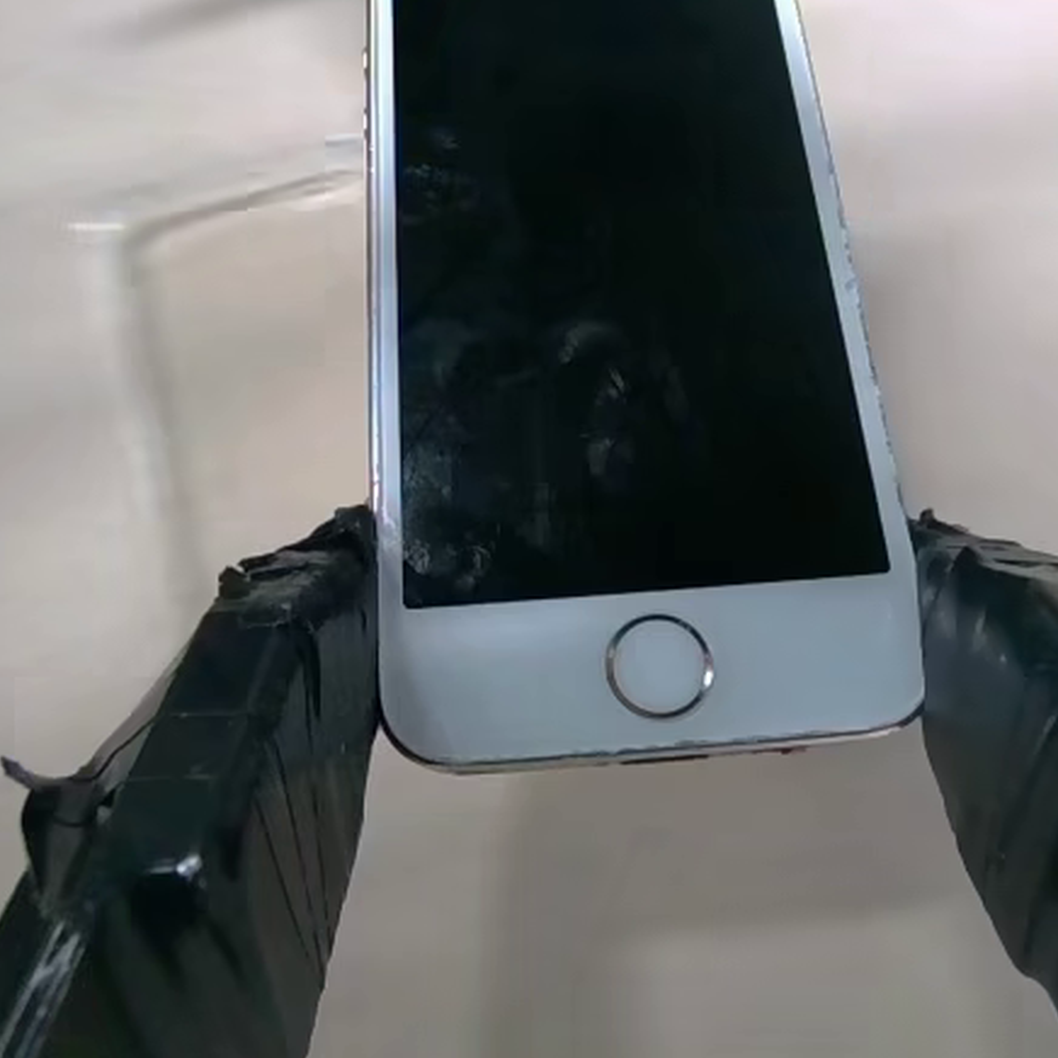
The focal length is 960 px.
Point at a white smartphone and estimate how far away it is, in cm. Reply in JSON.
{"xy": [646, 556], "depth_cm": 9.5}
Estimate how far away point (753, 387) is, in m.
0.102
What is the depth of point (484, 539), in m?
0.096
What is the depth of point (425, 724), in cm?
9.1
